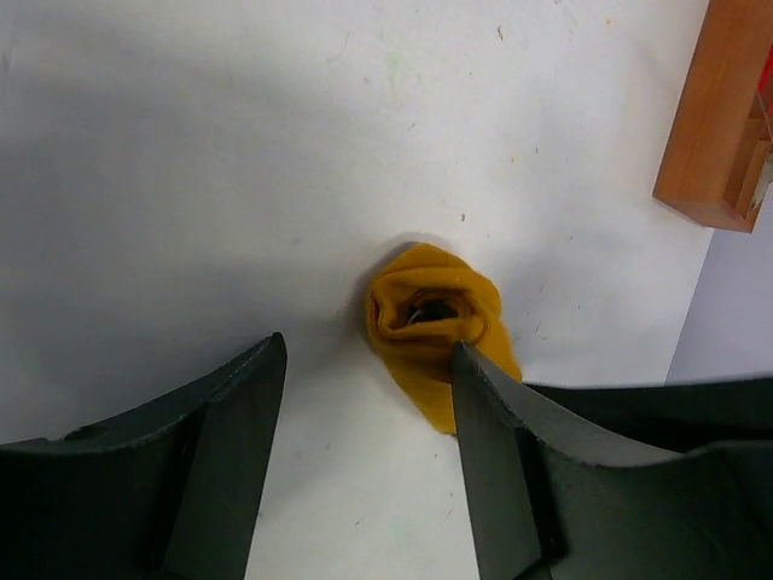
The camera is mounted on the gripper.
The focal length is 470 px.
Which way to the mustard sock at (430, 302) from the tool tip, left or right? Right
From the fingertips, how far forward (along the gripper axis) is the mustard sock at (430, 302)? Approx. 2.9 centimetres
